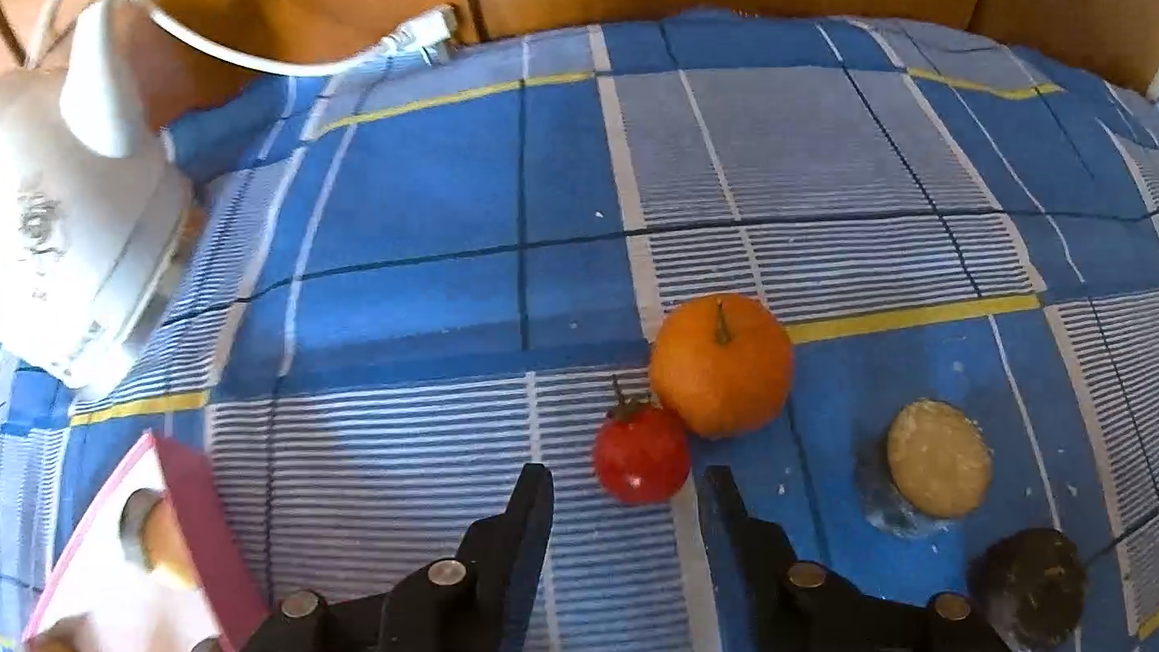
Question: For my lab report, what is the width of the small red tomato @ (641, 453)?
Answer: The breadth of the small red tomato @ (641, 453) is about 2.6 centimeters.

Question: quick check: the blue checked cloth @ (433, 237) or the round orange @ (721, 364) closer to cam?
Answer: Looking at the blue checked cloth @ (433, 237) and the round orange @ (721, 364), what sits nearer the lens is the round orange.

